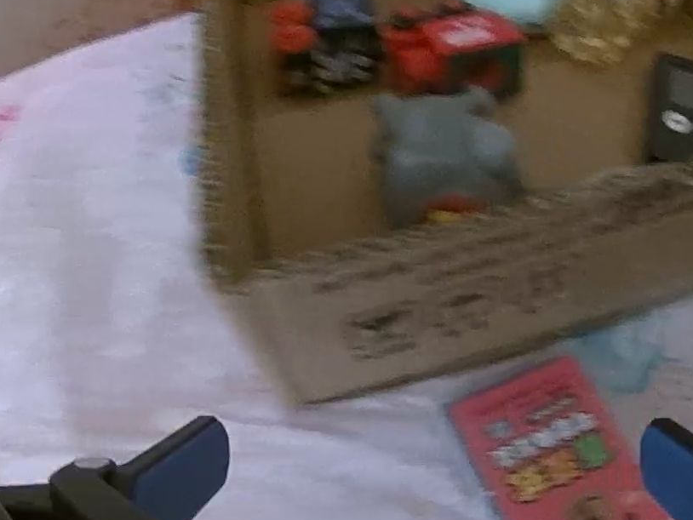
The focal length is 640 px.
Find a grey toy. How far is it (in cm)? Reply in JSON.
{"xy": [443, 160], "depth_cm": 16.9}
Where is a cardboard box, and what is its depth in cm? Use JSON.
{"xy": [349, 305], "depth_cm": 16.0}
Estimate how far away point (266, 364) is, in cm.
17.4
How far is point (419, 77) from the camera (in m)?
0.243
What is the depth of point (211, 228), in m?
0.152
